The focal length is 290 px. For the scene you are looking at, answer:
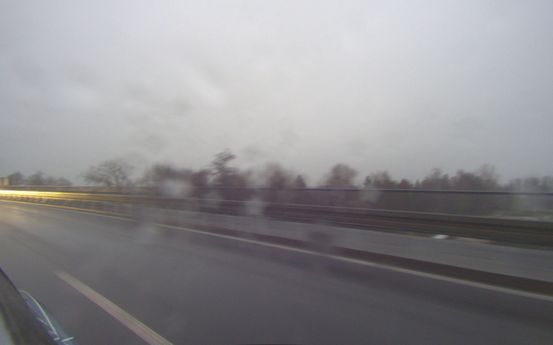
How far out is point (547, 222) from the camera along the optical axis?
154 inches

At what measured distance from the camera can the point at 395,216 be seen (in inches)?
206

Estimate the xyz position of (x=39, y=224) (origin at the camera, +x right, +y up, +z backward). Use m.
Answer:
(-7.81, -1.72, -9.66)

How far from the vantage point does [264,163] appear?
1421 inches

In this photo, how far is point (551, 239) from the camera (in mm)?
3888

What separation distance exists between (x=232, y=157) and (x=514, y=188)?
33405 millimetres

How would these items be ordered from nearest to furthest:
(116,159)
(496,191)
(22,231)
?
(496,191), (22,231), (116,159)

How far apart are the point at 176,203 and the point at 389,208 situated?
7.19 metres

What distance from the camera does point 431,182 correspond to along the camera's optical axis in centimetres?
593

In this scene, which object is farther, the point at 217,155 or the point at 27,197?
the point at 217,155

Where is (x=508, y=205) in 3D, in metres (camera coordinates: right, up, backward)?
(4.26, -0.59, -5.19)

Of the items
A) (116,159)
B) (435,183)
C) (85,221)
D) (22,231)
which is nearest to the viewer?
(435,183)

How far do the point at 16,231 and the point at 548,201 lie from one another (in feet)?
41.0

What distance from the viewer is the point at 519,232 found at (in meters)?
4.14

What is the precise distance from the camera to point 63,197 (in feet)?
55.2

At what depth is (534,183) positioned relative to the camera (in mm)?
4912

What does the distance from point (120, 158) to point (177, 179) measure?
11690mm

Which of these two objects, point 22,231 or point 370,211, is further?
point 22,231

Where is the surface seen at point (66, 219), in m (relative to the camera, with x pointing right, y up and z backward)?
(-7.66, -1.73, -10.73)

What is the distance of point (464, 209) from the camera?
4875 millimetres

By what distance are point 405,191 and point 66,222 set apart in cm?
1070

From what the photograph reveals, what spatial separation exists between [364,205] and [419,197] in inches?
59.9

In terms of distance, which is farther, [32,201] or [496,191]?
[32,201]
